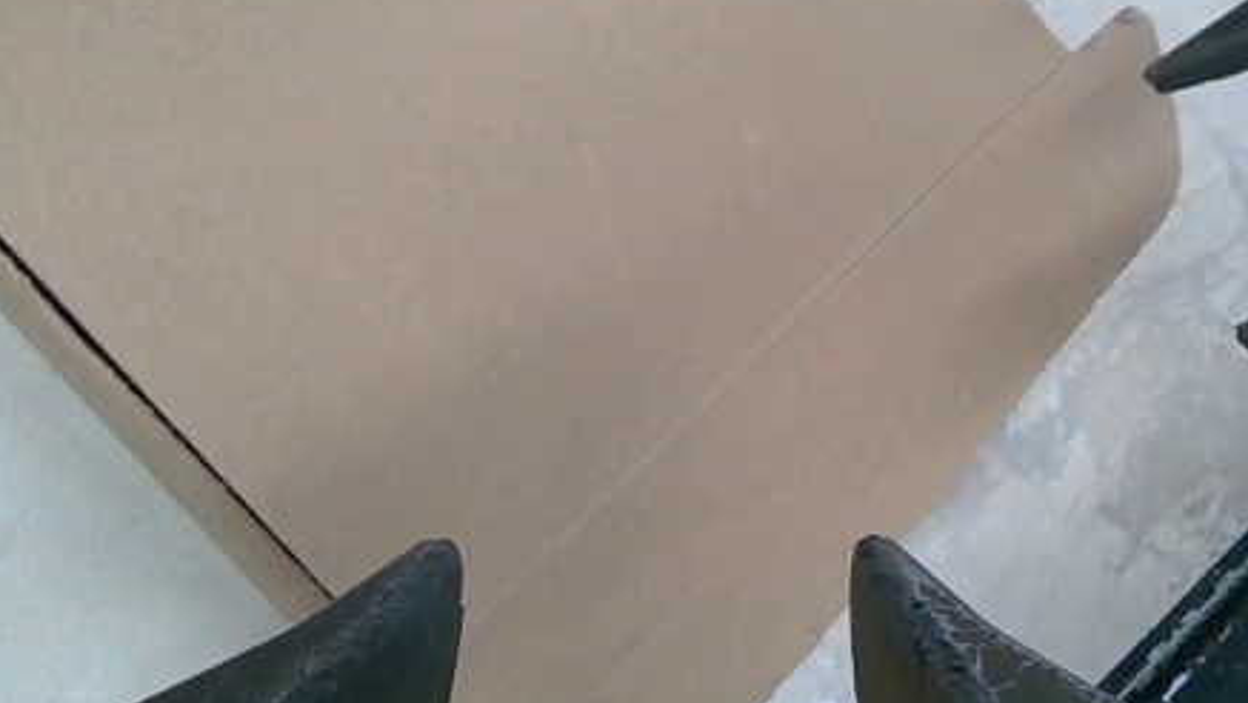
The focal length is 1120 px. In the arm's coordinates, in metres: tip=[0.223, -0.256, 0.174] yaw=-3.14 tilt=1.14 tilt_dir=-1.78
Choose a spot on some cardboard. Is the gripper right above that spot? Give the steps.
Cardboard: at (478, 107)
Spot straight below the gripper: (486, 606)
Gap right in the picture: about -0.009 m
Gap up in the picture: about 0.109 m
Picture right, in the arm's axes = (cos(yaw), sin(yaw)) = (cos(-3.14), sin(-3.14)) = (-1.000, -0.002)
Picture up, in the arm's axes = (-sin(yaw), cos(yaw)) = (0.002, -1.000)
Move = gap right * picture right + gap up * picture up = -0.009 * (-1.000, -0.002) + 0.109 * (0.002, -1.000) = (0.009, -0.109) m
Target = tip + move = (0.223, -0.256) + (0.009, -0.109) = (0.232, -0.365) m
Length of the move = sqrt(0.009^2 + (-0.109)^2) = 0.109 m
Lined up (within 0.02 m)? 0.109 >= 0.02, so no
